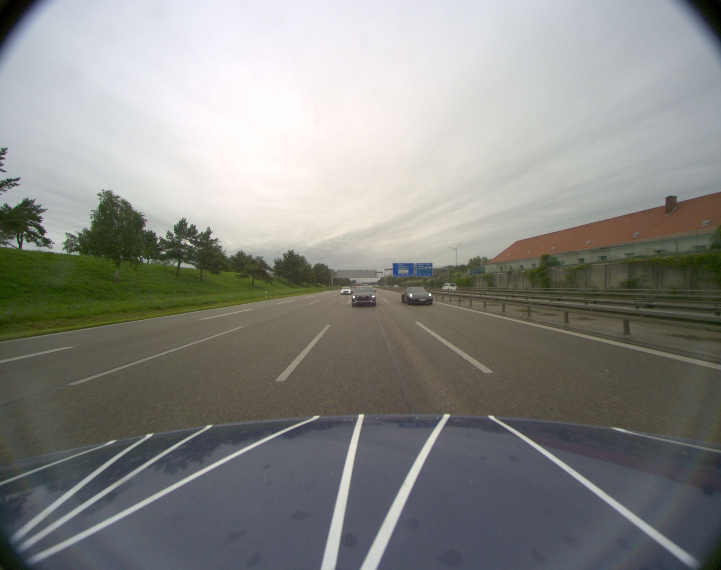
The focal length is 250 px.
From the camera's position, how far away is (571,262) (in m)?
41.9

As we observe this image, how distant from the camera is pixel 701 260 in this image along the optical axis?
20767 millimetres

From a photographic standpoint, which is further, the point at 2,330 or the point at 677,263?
the point at 677,263

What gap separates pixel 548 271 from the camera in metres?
38.2

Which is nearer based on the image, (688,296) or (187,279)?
(688,296)

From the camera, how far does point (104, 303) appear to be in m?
18.1

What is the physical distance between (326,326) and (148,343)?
5923 millimetres

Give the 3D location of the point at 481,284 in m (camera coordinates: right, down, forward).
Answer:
(28.67, -0.72, 60.54)

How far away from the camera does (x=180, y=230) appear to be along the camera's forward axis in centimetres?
3867

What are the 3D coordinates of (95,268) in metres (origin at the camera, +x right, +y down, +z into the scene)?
(-29.45, -2.16, 28.02)

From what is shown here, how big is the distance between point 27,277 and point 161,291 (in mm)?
10155

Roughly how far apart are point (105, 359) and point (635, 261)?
1565 inches

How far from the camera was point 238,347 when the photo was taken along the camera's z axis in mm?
7227

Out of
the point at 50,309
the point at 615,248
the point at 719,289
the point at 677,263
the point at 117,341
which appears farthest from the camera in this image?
the point at 615,248

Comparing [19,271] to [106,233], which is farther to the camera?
[106,233]

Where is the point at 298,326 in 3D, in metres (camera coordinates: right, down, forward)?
(-2.69, 1.62, 10.76)

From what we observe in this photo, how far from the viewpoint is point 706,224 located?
2778 centimetres

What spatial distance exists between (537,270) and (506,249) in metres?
24.7

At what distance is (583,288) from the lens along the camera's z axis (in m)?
32.6

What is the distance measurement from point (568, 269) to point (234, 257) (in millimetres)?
81239

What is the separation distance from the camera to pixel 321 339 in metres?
8.05

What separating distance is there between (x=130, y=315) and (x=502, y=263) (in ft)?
214

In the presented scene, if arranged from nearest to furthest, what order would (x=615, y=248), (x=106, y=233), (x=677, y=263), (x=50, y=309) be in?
(x=50, y=309), (x=677, y=263), (x=106, y=233), (x=615, y=248)
